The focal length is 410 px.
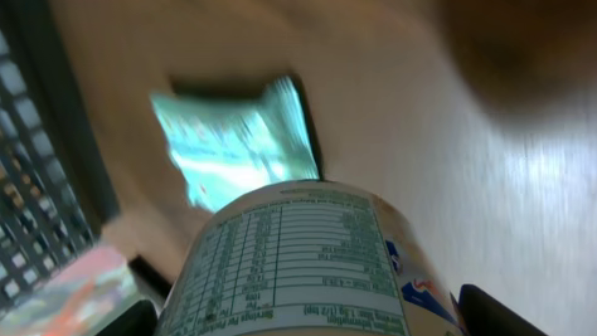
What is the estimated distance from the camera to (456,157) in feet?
0.49

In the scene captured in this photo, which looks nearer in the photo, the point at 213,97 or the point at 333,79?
the point at 333,79

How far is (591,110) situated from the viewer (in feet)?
0.37

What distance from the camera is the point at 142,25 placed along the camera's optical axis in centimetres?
25.8

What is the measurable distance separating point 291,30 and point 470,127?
84 millimetres

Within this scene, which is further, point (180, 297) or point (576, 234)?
point (576, 234)

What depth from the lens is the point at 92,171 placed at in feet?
1.47

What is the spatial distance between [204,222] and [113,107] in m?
0.13

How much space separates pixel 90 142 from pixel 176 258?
0.513ft

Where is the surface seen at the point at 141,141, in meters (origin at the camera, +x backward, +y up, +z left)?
(-0.356, 0.023, 0.137)

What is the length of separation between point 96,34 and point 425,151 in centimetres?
27.3

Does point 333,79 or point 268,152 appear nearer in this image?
point 333,79

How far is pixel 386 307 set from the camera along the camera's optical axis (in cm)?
6.3

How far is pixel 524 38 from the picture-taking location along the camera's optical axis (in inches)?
4.60

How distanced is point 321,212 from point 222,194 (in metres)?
0.16

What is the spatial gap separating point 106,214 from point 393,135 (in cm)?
43.0

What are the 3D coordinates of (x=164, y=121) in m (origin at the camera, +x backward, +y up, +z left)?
(-0.253, 0.029, 0.083)

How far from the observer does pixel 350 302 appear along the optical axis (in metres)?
0.06

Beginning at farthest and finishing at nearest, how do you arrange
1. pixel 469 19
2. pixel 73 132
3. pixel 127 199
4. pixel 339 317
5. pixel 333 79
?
pixel 127 199 → pixel 73 132 → pixel 333 79 → pixel 469 19 → pixel 339 317

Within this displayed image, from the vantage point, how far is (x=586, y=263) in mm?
136

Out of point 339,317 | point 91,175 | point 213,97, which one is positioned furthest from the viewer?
point 91,175

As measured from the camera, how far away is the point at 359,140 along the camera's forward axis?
180 millimetres

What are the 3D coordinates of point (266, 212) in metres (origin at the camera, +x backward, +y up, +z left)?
(-0.085, -0.009, 0.007)
